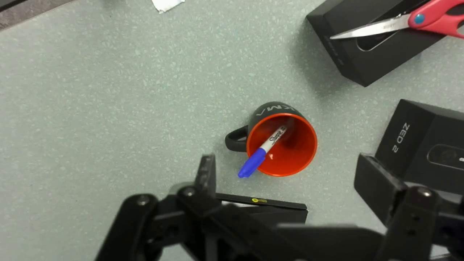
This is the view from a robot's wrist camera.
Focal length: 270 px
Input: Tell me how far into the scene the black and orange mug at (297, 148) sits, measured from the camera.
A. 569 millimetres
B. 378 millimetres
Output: B
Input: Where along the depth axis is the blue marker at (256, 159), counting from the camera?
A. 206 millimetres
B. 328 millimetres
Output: B
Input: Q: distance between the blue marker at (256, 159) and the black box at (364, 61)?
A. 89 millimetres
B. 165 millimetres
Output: B
